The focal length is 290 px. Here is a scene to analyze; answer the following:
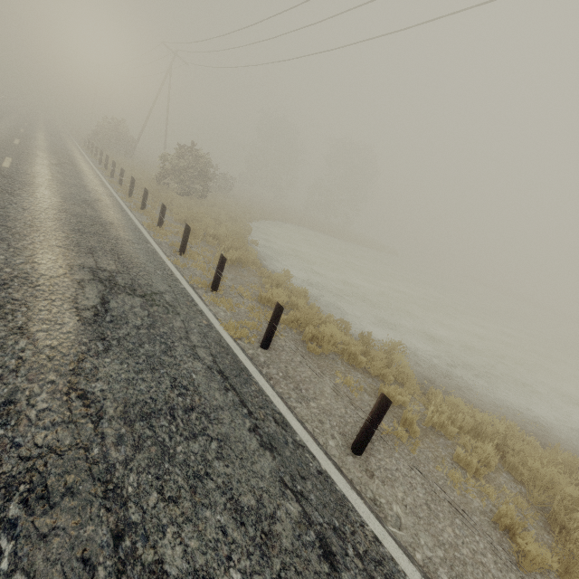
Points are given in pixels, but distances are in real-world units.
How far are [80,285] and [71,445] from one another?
3420 millimetres

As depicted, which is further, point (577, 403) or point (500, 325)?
point (500, 325)

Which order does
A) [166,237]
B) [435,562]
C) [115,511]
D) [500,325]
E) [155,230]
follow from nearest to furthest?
1. [115,511]
2. [435,562]
3. [166,237]
4. [155,230]
5. [500,325]

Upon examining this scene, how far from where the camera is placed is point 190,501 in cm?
263

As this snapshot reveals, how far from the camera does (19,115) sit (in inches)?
1258

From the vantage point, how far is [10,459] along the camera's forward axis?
2410 millimetres

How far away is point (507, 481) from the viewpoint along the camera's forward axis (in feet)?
16.0

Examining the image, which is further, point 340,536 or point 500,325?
point 500,325

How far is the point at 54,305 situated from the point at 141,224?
6868 millimetres

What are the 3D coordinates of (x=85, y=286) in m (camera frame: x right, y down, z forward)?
(-3.69, -0.06, 5.24)

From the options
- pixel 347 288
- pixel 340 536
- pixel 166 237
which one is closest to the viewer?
pixel 340 536

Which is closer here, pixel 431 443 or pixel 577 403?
pixel 431 443

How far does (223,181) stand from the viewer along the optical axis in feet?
101

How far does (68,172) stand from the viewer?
45.3 ft

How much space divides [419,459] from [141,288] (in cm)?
597

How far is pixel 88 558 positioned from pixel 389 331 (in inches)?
398

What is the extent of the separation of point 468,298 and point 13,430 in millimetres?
34536

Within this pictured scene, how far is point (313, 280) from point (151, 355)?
10.0 metres

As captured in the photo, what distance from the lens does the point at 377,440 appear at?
4648mm

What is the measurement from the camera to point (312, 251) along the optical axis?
2220cm

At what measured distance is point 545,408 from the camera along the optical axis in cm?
929
